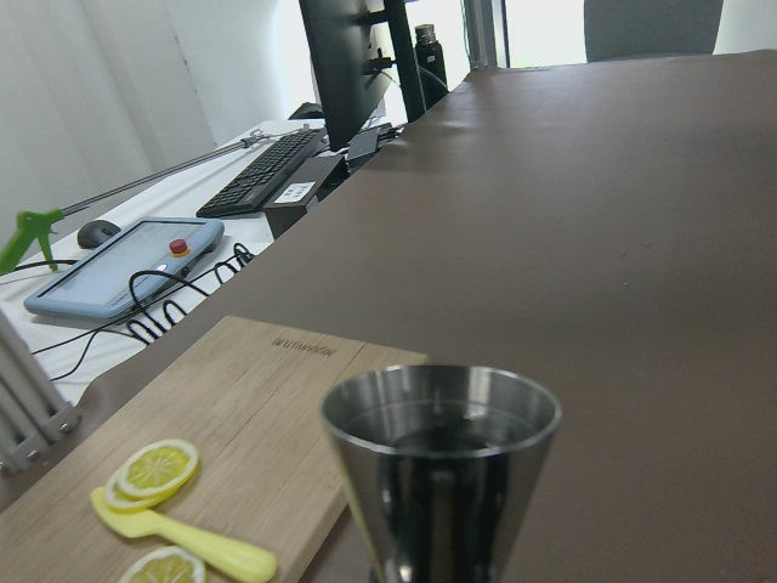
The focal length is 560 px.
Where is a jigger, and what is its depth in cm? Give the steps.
Pixel: (443, 473)
Endpoints: (342, 473), (538, 473)
Size in the image = 538 - 342 = 196 px
Physical size: about 3.5 cm
Distance = focal length * physical size / size in the image = 560 * 3.5 / 196 = 10.0 cm
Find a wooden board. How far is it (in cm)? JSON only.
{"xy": [240, 395], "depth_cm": 48.4}
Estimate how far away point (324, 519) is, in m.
0.369
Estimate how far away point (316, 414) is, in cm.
44.8
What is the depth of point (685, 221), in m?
0.618
